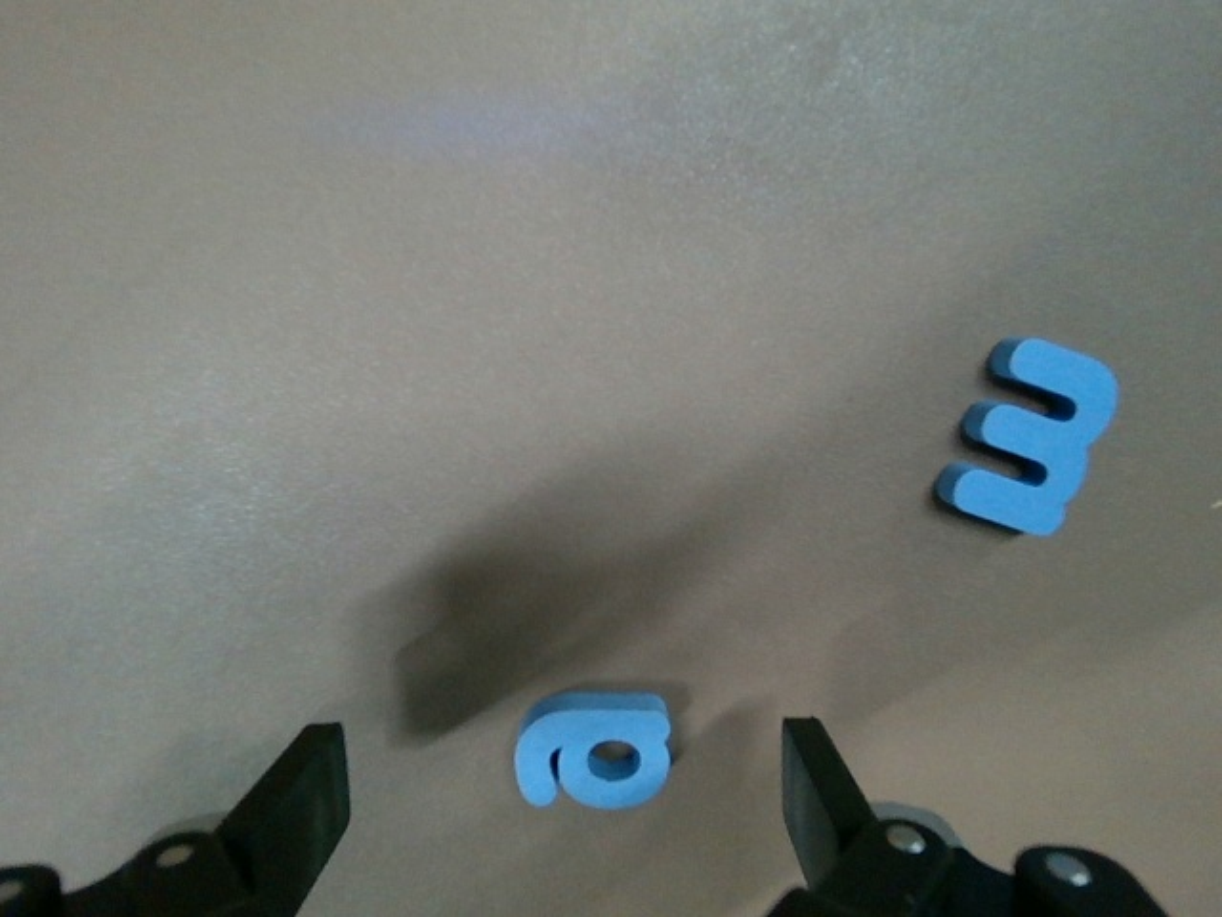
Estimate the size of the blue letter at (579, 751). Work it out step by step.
Real span ≈ 3.2 cm
Endpoints: (516, 751), (667, 751)
Span in pixels = 667 - 516 = 151 px
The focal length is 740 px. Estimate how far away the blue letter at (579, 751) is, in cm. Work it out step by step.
Depth = focal length × real span / span in pixels = 740 × 3.2 / 151 = 15.7 cm
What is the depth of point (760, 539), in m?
0.16
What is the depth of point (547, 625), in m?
0.16
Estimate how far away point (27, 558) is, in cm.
15.5
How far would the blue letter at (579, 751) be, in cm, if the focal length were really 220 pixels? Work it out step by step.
Depth = focal length × real span / span in pixels = 220 × 3.2 / 151 = 4.7 cm
